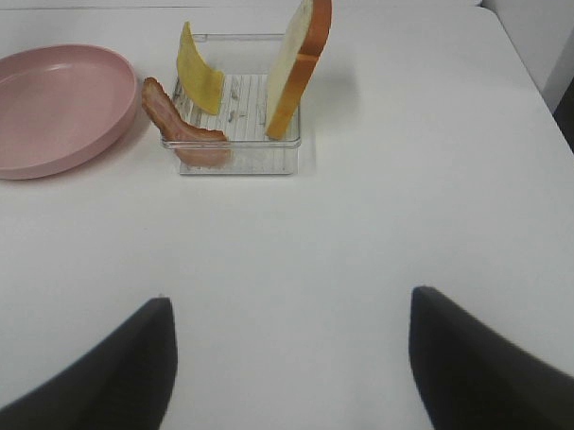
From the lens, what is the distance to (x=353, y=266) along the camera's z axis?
0.40m

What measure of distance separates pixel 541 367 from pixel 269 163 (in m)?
0.39

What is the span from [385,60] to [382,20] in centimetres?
9.4

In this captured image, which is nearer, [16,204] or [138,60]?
[16,204]

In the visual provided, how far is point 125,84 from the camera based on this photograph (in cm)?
54.2

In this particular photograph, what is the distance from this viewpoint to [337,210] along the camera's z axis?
441mm

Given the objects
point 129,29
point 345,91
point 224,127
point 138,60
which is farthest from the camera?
point 129,29

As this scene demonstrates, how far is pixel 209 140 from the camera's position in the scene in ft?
1.52

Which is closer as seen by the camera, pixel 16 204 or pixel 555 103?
pixel 16 204

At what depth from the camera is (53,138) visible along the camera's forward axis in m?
0.50

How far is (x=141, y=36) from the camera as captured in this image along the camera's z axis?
0.63 meters

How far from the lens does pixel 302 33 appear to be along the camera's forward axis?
41.8 cm

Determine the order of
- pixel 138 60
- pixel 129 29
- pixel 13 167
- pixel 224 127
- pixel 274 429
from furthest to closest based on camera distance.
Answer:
1. pixel 129 29
2. pixel 138 60
3. pixel 224 127
4. pixel 13 167
5. pixel 274 429

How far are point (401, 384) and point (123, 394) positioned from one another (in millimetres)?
292

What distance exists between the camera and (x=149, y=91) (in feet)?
1.38

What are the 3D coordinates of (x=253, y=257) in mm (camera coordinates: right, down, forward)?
(-29, 37, 411)

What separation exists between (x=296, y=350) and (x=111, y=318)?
14.9cm

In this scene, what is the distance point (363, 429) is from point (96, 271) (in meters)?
0.25

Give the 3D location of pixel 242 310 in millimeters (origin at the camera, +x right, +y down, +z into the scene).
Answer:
(-35, 76, 379)

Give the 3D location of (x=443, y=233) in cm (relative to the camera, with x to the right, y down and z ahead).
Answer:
(13.9, 1.7, 42.2)

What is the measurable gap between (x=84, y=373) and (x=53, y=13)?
72.4 cm

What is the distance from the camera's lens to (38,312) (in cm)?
38.4
